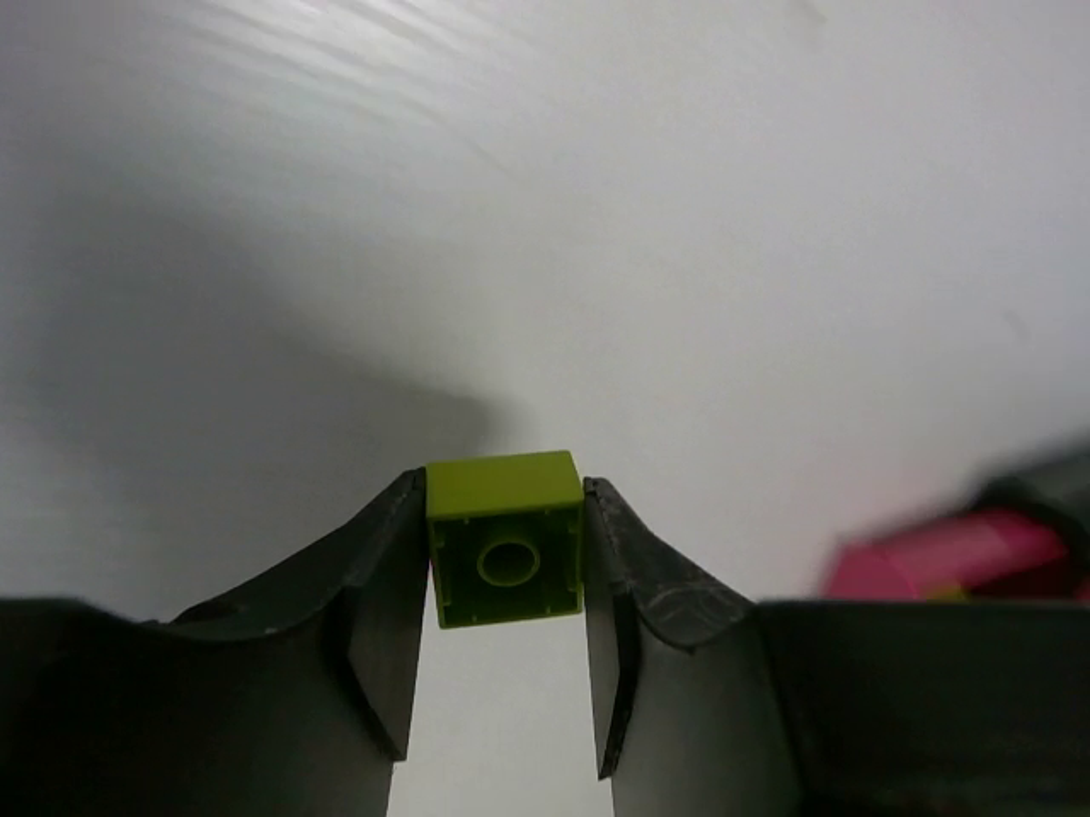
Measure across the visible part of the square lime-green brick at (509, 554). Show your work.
True span ≈ 3.6 cm
Edge pixels: (500, 457), (516, 620)
Span in the image = √((516 − 500)² + (620 − 457)²) = 164 px
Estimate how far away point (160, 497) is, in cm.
13.8
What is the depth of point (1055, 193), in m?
0.238
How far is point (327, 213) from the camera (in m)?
0.125
